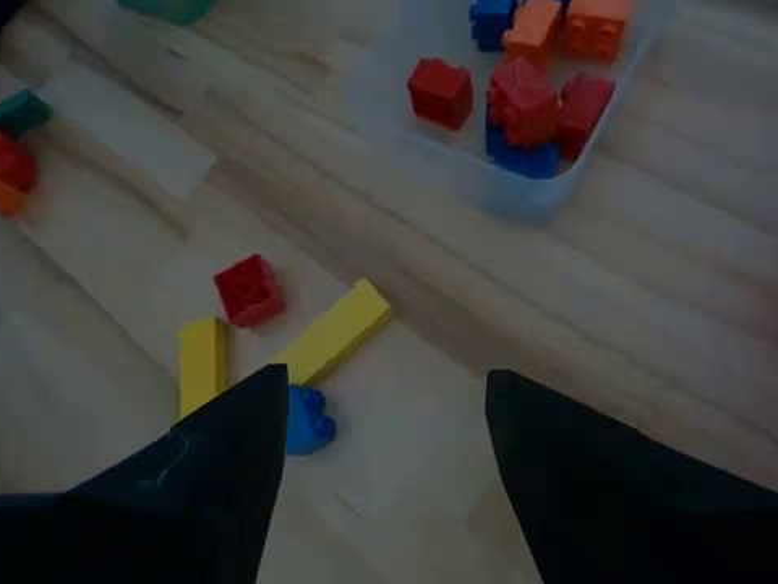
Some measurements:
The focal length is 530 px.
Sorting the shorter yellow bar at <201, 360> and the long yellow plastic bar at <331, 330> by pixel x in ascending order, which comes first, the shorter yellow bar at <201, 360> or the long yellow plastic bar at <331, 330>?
the shorter yellow bar
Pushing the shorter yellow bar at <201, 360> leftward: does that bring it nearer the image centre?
no
